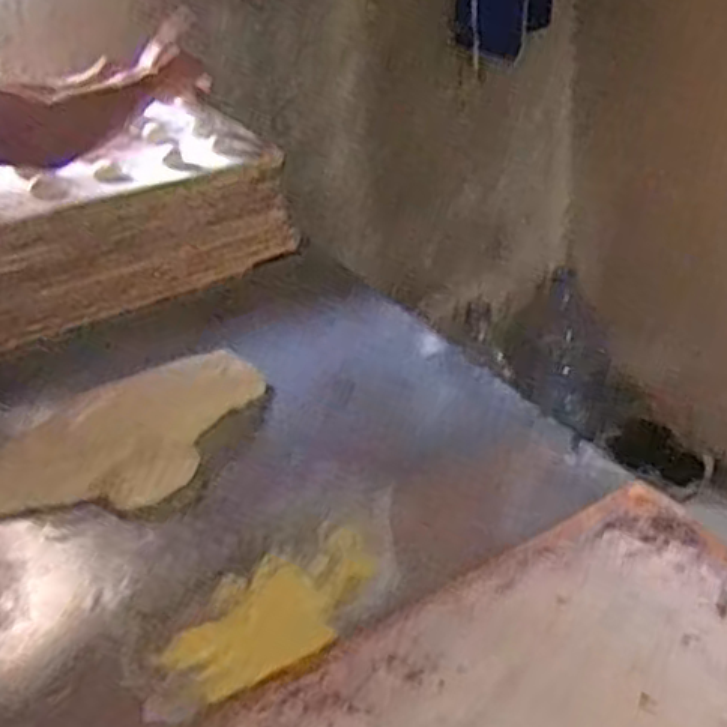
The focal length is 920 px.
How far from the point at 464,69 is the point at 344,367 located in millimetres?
1213

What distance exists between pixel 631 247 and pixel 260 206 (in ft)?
4.07

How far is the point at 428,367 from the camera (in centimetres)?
108.5

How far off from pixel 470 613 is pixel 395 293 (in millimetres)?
1477

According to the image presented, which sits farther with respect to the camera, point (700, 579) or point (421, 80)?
point (421, 80)

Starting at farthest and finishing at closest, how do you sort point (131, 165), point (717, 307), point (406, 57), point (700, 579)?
1. point (717, 307)
2. point (406, 57)
3. point (131, 165)
4. point (700, 579)

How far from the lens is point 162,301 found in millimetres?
1325

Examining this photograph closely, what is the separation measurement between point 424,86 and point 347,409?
1.23 meters

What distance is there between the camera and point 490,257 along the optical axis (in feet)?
7.49

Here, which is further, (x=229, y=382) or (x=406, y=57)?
(x=406, y=57)

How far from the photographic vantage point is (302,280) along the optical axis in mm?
1426

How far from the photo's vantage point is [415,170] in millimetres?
2129

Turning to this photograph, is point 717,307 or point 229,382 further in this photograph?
point 717,307

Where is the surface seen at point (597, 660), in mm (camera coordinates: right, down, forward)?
(176, 217, 710)

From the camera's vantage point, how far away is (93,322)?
1.28 meters

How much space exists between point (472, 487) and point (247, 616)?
0.755ft

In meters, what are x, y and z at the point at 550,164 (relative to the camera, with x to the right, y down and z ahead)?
(0.469, -0.500, 2.252)

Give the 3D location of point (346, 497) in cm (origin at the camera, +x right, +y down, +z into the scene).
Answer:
(-1.2, 12.2, 91.8)

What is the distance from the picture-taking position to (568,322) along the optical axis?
2.34 metres

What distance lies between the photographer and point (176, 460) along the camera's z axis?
99.7 cm

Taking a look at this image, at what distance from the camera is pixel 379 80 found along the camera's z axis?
1.99 m

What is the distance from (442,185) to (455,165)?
58mm

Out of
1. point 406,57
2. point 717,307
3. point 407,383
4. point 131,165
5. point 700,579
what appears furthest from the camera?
point 717,307
